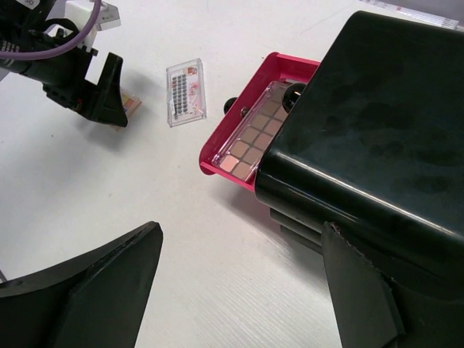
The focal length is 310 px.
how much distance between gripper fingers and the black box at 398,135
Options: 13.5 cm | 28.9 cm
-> 13.5 cm
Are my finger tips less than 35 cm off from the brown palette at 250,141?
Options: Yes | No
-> Yes
